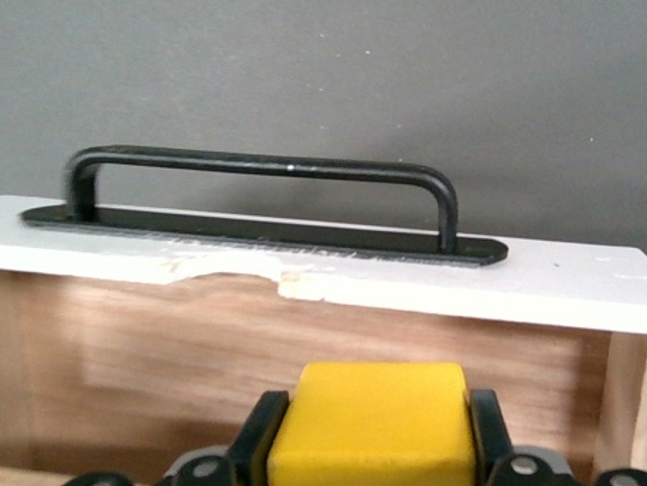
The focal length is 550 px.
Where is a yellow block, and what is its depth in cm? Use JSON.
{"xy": [373, 454], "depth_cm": 12.1}
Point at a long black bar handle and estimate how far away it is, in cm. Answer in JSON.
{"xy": [82, 167], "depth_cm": 21.5}
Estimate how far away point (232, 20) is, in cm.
34.7
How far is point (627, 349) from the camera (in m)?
0.22
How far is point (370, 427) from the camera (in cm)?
12.9
